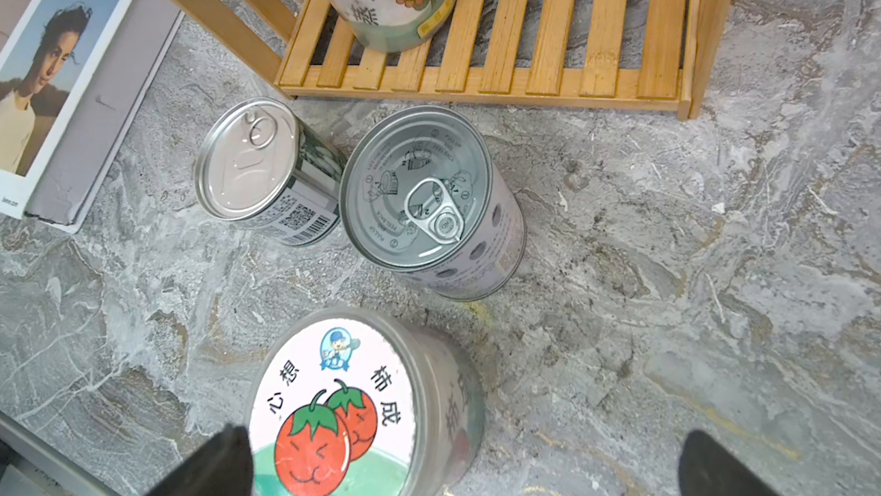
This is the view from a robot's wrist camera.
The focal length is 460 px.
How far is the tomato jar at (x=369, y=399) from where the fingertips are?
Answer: 9.4 cm
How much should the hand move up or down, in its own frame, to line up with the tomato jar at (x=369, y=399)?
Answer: down by 5.9 cm
